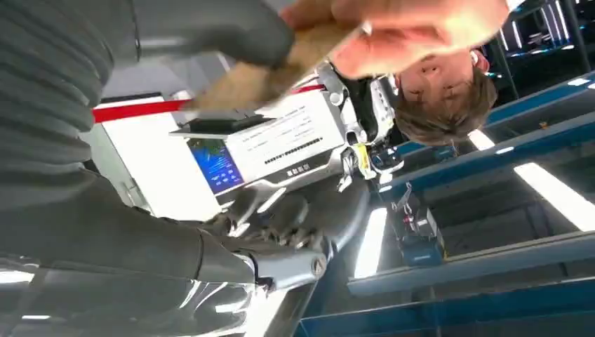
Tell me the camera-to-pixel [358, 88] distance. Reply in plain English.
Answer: I'd estimate 1.92 m.
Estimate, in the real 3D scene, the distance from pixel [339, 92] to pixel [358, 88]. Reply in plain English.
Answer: I'd say 0.18 m.
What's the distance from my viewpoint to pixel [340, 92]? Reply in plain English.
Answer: Depth: 1.82 m.
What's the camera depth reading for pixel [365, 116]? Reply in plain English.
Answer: Somewhere near 1.95 m.
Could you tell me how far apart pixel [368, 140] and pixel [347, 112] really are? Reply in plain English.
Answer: I'd say 0.24 m.
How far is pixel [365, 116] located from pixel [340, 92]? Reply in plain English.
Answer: Around 0.25 m, point to point.
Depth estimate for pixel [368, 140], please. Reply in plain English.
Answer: 1.97 m.
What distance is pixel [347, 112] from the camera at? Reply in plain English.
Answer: Approximately 1.88 m.
